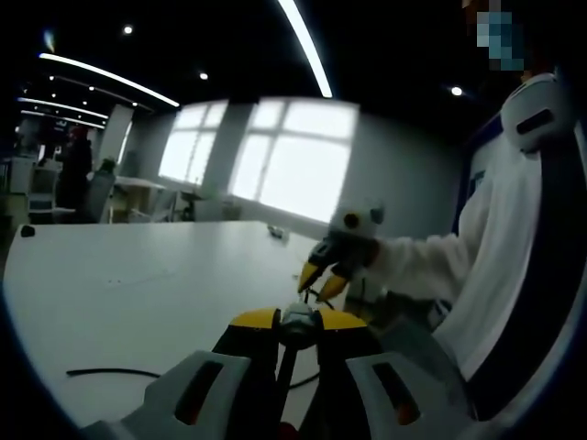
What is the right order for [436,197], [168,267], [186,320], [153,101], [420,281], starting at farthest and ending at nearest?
[153,101]
[436,197]
[168,267]
[186,320]
[420,281]

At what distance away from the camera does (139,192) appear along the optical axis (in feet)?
8.635

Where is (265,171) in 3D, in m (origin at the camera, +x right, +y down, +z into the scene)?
(-0.451, -0.726, 2.763)

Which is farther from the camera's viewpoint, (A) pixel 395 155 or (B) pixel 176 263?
(A) pixel 395 155

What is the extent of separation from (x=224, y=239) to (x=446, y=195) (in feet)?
8.302

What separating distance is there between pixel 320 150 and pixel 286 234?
1.321 meters

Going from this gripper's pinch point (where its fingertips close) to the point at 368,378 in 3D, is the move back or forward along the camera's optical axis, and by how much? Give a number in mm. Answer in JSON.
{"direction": "back", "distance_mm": 69}

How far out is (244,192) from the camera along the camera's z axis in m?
2.888

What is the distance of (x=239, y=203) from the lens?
9.575 feet

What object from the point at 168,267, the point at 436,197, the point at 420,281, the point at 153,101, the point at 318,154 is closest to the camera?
the point at 420,281

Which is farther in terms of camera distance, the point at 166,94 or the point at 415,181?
the point at 166,94

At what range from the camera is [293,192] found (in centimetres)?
264.7

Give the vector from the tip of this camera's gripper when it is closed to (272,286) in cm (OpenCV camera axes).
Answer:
(-9.9, 20.6, 64.1)

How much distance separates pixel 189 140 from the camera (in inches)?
127.21

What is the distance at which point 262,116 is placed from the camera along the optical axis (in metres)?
2.739

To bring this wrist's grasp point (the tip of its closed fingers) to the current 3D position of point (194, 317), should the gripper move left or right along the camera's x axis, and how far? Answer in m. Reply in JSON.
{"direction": "left", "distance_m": 0.270}

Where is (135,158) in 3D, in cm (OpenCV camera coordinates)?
(-461.4, -181.4, 391.8)

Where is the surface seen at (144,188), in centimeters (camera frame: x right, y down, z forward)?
(-269.5, -58.6, 264.1)

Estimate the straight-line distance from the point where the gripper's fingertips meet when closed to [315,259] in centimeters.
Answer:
16.3

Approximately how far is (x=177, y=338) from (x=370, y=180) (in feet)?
7.919

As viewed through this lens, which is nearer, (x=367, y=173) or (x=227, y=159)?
(x=367, y=173)

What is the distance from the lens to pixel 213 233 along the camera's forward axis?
1255mm

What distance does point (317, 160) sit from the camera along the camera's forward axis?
2.514 metres

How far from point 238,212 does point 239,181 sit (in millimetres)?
492

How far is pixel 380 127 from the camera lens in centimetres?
218.1

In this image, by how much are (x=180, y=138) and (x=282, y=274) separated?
155.30 inches

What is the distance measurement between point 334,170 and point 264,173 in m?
1.013
